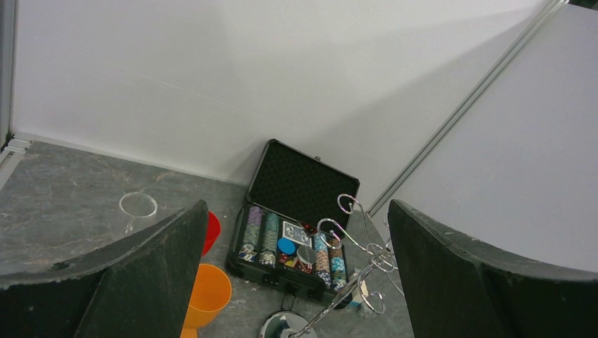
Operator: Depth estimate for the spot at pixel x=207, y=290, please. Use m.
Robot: 0.51 meters, roughly.
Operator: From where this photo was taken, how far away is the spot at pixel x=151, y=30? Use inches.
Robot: Its depth is about 26 inches.
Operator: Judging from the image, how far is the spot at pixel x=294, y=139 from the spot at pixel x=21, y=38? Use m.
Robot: Looks like 0.67 meters.
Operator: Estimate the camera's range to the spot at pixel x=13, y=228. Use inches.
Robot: Estimated at 22 inches.
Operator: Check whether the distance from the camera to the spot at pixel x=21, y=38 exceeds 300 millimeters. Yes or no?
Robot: Yes
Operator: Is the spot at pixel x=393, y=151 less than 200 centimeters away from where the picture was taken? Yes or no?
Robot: Yes
